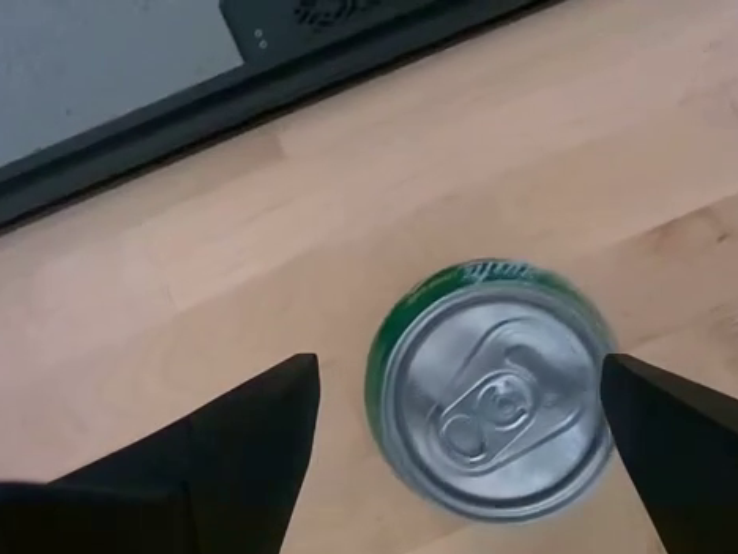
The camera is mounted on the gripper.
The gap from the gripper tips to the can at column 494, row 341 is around 10 millimeters.
